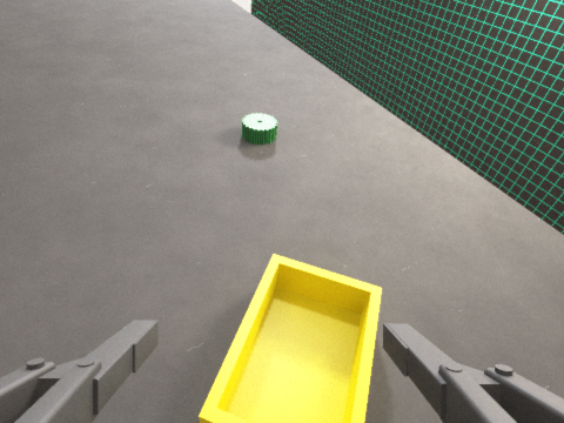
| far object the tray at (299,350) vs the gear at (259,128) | the gear |
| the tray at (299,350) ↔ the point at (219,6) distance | 100 cm |
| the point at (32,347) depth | 23 cm |
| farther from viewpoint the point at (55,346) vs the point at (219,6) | the point at (219,6) |
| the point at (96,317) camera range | 25 cm |
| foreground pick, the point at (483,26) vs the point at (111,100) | the point at (111,100) |
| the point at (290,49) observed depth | 75 cm |
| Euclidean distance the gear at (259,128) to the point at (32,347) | 32 cm |
